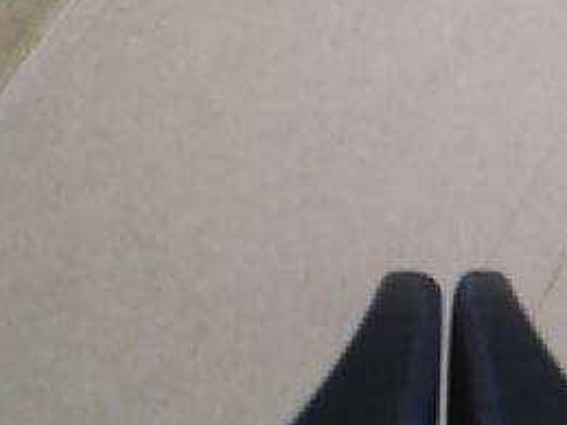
From where the picture was taken, the surface at (171, 31) is about 36 cm away.
Measured from the camera, the box seen at (351, 9) is 35 cm away.
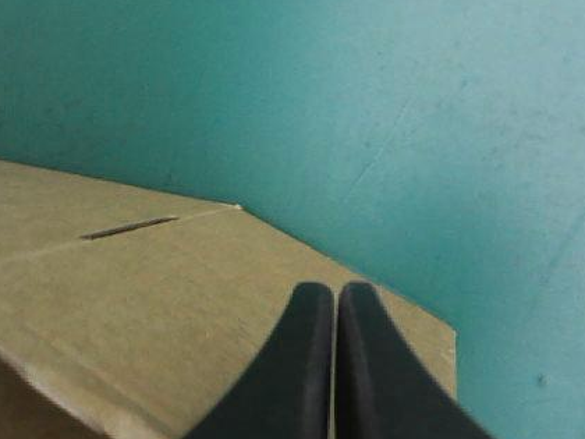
From where the picture was taken, the surface at (581, 66) is about 27 cm away.
Measured from the camera, the surface at (138, 142) is 31 cm away.
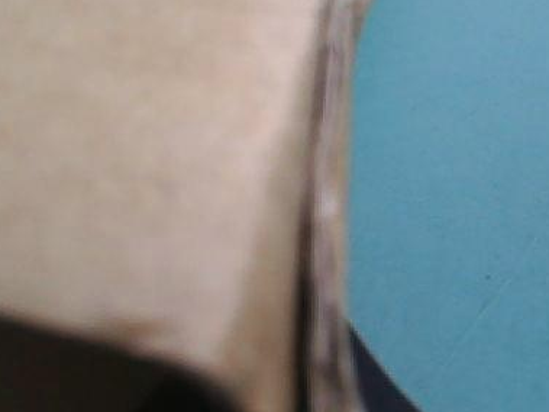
From where the picture was taken, the surface at (361, 163) is about 28 cm away.
Measured from the camera, the surface at (170, 408) is 8 cm away.
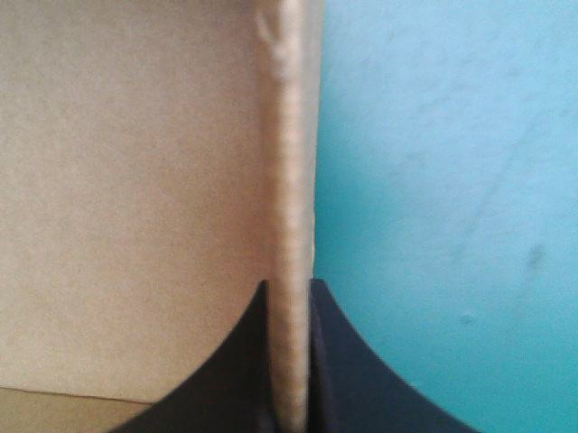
From where the picture was taken, the surface at (507, 232) is about 19 cm away.
Measured from the camera, the surface at (377, 376) is 8 cm away.
